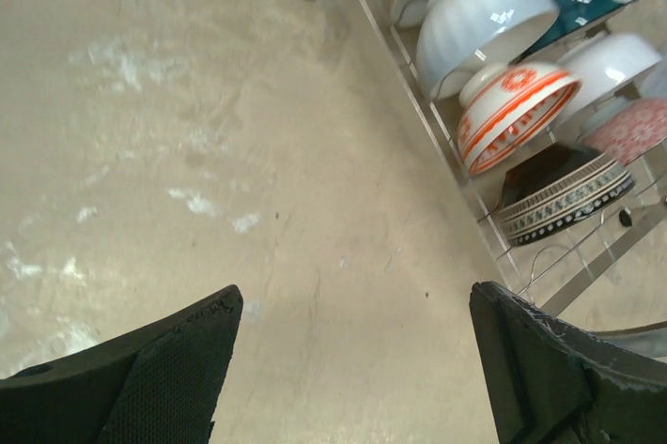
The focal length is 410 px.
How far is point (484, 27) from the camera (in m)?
0.287
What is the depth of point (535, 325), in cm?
10.2
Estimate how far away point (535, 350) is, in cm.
9.8
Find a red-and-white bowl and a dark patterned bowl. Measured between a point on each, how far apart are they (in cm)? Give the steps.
Red-and-white bowl: pixel (512, 111), depth ≈ 29.5 cm
Dark patterned bowl: pixel (563, 195), depth ≈ 29.8 cm
Offset across the image ≈ 7.3 cm
Depth offset = 29.8 - 29.5 = 0.3 cm
Total distance = sqrt(offset across the image^2 + depth offset^2) = sqrt(7.3^2 + 0.3^2) = 7.3 cm
